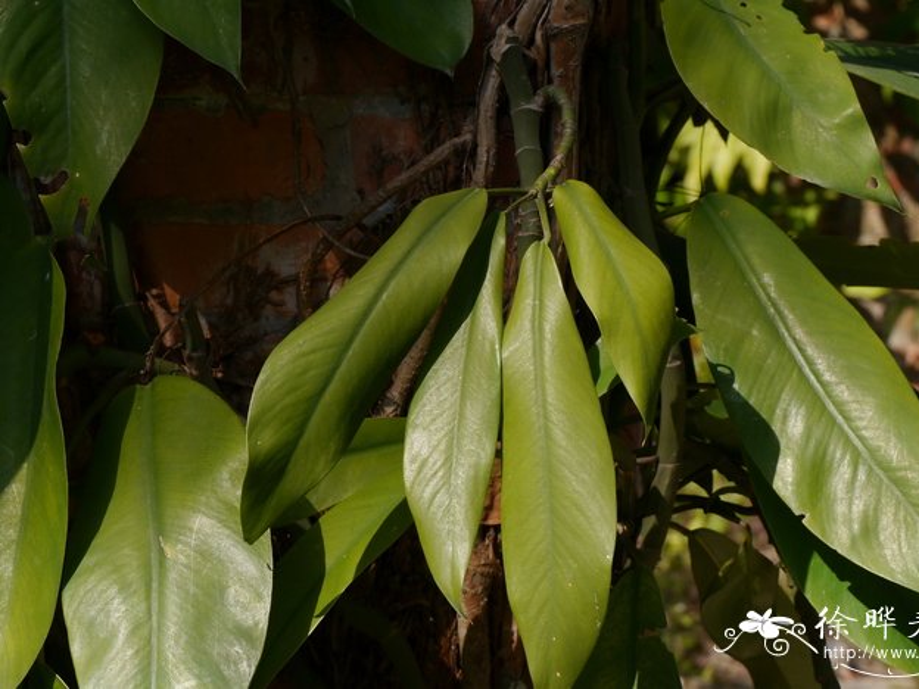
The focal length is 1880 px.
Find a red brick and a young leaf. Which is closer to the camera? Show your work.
Red brick: pixel (215, 252), depth: about 114.2 cm
Young leaf: pixel (832, 412), depth: about 100.4 cm
Depths: 100.4 < 114.2
Closer: young leaf
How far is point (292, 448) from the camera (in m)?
0.95
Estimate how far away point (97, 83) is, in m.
1.01
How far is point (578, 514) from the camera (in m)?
0.95
